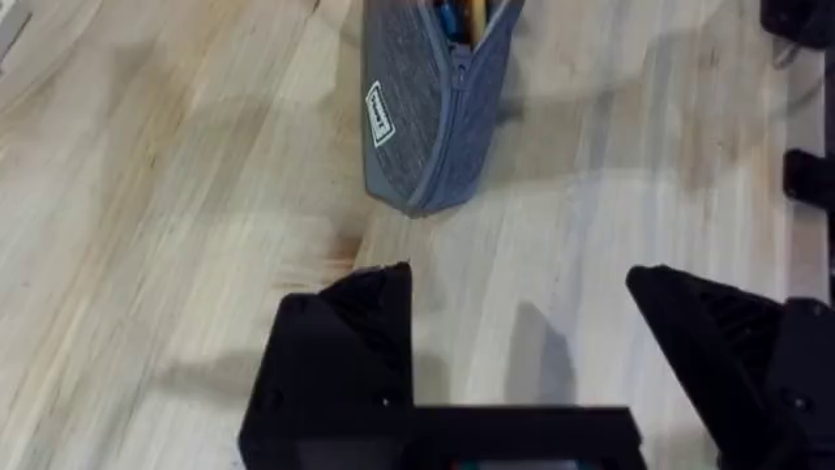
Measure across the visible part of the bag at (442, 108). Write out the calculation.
True span ≈ 9.0 cm
Edges: (362, 108), (499, 108)
Span in the image = 499 − 362 = 137 px
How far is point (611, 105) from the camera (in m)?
0.390
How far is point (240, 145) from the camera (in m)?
0.326
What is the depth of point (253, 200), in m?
0.316
